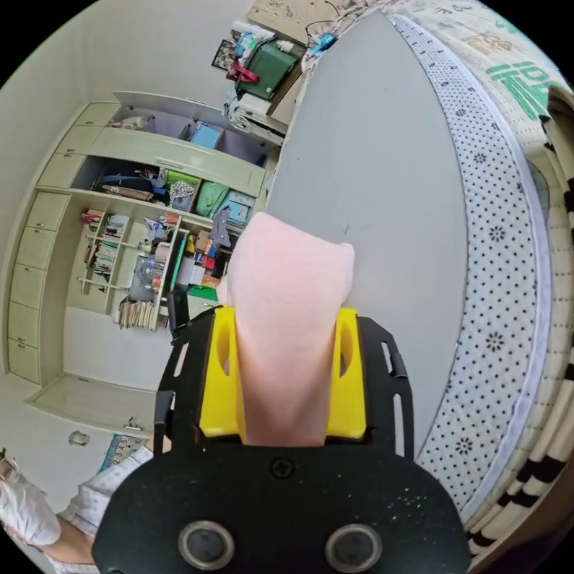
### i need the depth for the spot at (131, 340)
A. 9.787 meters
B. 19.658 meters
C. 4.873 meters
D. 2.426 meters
D

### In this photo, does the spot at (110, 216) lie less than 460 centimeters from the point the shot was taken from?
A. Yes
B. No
A

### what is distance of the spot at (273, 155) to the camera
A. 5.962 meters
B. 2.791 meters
B

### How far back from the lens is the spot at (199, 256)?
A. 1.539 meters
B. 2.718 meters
B

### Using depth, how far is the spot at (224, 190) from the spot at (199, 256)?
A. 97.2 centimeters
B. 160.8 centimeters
A

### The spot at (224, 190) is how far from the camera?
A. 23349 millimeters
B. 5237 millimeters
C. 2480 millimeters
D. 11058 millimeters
C

